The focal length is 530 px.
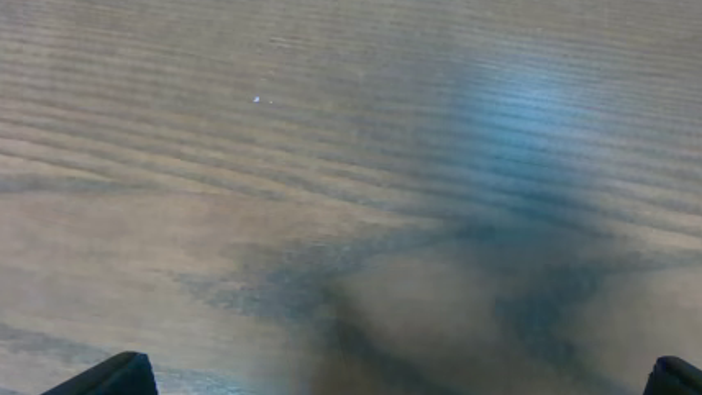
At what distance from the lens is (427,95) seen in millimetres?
236

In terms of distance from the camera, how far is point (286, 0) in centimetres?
26.2

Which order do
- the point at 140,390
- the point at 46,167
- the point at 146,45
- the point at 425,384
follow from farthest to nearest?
the point at 146,45 → the point at 46,167 → the point at 425,384 → the point at 140,390

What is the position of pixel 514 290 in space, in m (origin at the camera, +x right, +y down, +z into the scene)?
(0.063, 0.036, 0.199)

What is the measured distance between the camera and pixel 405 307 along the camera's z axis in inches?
7.87

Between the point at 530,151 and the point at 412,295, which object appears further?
the point at 530,151

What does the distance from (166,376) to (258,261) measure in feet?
0.169

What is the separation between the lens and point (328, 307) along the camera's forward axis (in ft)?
0.663

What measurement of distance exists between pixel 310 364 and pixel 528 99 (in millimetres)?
146

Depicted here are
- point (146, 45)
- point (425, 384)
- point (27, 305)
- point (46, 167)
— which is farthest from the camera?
point (146, 45)

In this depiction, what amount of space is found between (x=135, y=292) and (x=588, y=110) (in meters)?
0.202

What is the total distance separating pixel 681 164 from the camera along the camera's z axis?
0.215 m

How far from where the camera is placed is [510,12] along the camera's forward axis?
252mm

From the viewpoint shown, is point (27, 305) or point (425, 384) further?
point (27, 305)

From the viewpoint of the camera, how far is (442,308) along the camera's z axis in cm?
19.9

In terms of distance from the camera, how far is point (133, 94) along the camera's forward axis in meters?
0.246

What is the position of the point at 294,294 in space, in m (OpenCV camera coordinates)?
(-0.021, 0.037, 0.205)

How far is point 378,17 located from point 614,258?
0.153 m

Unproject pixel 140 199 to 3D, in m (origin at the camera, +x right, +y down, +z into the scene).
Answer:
(-0.085, 0.001, 0.225)

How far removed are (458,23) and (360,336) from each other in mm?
153

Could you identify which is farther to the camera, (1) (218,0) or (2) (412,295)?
(1) (218,0)

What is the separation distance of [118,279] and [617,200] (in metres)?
0.201

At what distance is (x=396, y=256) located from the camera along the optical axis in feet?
0.682
